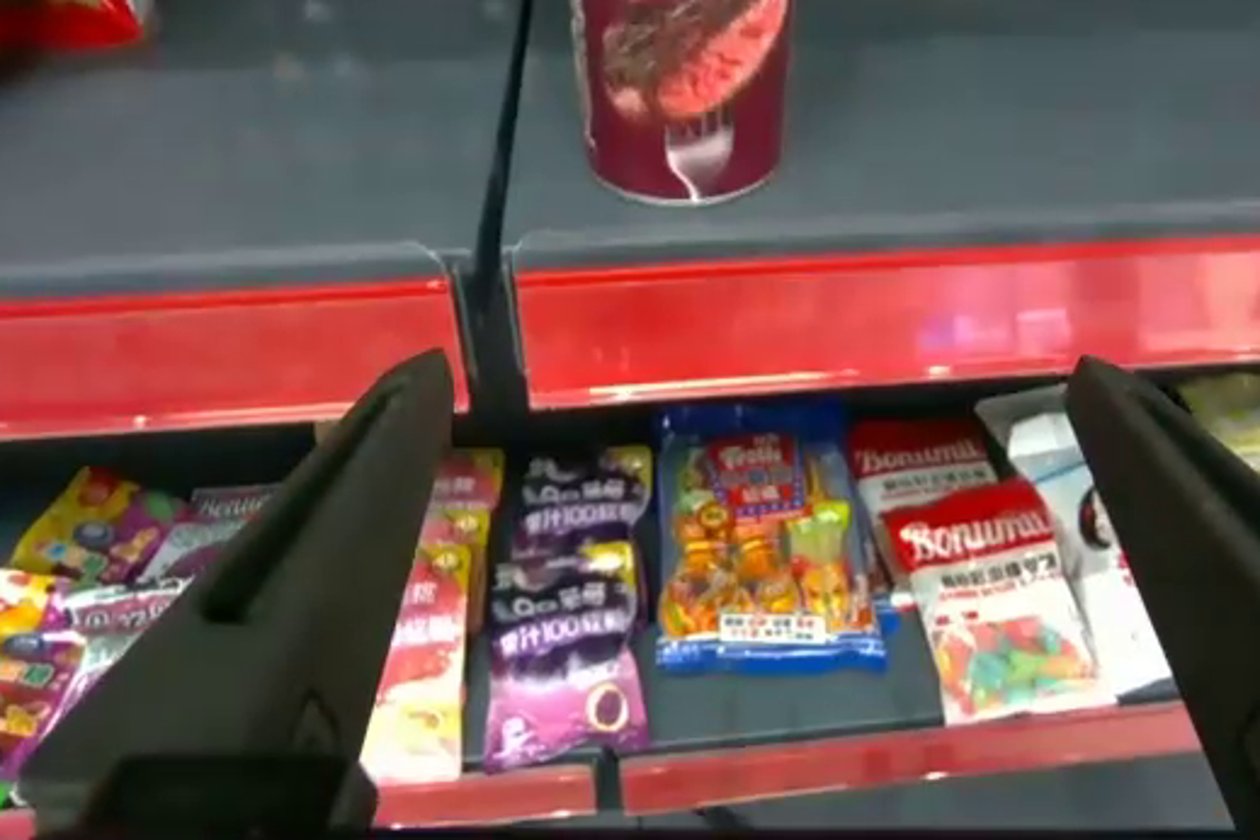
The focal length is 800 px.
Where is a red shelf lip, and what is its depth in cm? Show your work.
Location: (901, 307)
Edge pixels: (999, 249), (1006, 375)
Apparent size = sqrt((1006 - 999)**2 + (375 - 249)**2) = 126 px
True size ~ 3.9 cm
Depth = focal length * true size / apparent size = 800 * 3.9 / 126 = 24.8 cm
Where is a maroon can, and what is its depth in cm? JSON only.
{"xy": [678, 76], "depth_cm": 21.7}
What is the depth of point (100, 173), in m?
0.258
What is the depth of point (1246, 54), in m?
0.325
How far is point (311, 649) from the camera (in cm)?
7.9
